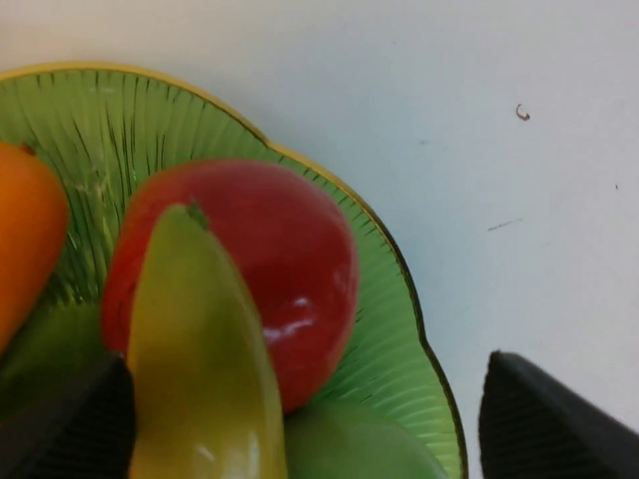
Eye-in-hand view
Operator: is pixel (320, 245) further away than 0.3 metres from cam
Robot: no
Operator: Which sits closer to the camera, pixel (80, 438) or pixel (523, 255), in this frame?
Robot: Pixel (80, 438) is nearer.
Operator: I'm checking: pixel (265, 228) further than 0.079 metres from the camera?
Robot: yes
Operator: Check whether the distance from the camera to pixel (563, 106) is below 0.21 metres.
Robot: no
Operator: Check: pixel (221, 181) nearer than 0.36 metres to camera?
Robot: yes
